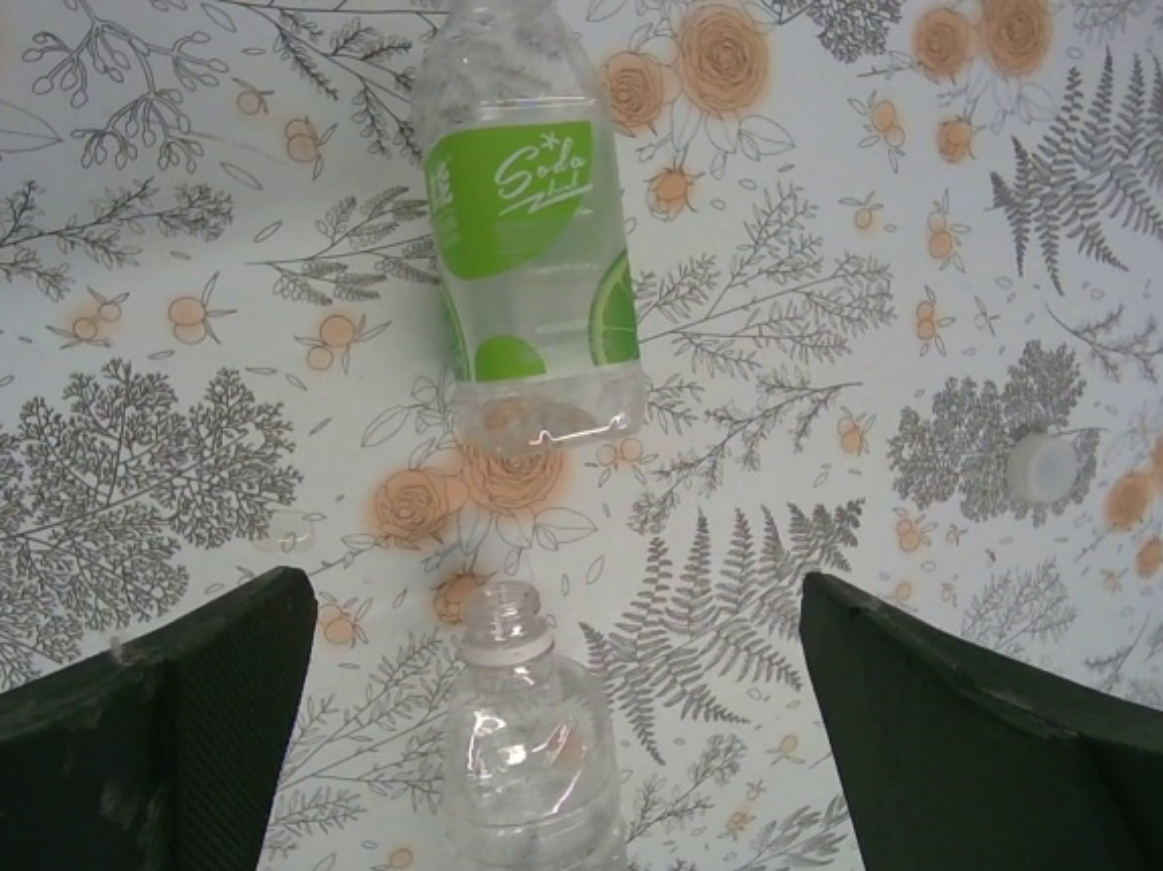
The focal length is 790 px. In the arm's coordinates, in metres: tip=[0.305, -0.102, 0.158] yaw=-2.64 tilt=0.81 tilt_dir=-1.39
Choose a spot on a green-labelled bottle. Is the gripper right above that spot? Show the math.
Green-labelled bottle: at (524, 223)
Where the gripper would land: (427, 492)
Error right in the image ~ 0.019 m
Error up in the image ~ 0.085 m
Image right, in the arm's axes = (cos(yaw), sin(yaw)) = (cos(-2.64), sin(-2.64)) = (-0.877, -0.481)
Image up, in the arm's axes = (-sin(yaw), cos(yaw)) = (0.481, -0.877)
Move = error right * image right + error up * image up = 0.019 * (-0.877, -0.481) + 0.085 * (0.481, -0.877) = (0.024, -0.084) m
New position = tip + move = (0.305, -0.102) + (0.024, -0.084) = (0.329, -0.186) m
Length of the move = sqrt(0.024**2 + (-0.084)**2) = 0.087 m
Lined up (within 0.02 m)? 0.087 >= 0.02, so no
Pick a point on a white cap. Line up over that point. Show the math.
White cap: at (1040, 469)
Where the gripper would land: (427, 492)
Error right in the image ~ 0.284 m
Error up in the image ~ 0.002 m
Image right, in the arm's axes = (cos(yaw), sin(yaw)) = (cos(-2.64), sin(-2.64)) = (-0.877, -0.481)
Image up, in the arm's axes = (-sin(yaw), cos(yaw)) = (0.481, -0.877)
Move = error right * image right + error up * image up = 0.284 * (-0.877, -0.481) + 0.002 * (0.481, -0.877) = (-0.248, -0.138) m
New position = tip + move = (0.305, -0.102) + (-0.248, -0.138) = (0.057, -0.240) m
Length of the move = sqrt((-0.248)**2 + (-0.138)**2) = 0.284 m
Lined up before moving (within 0.02 m)? 0.284 >= 0.02, so no
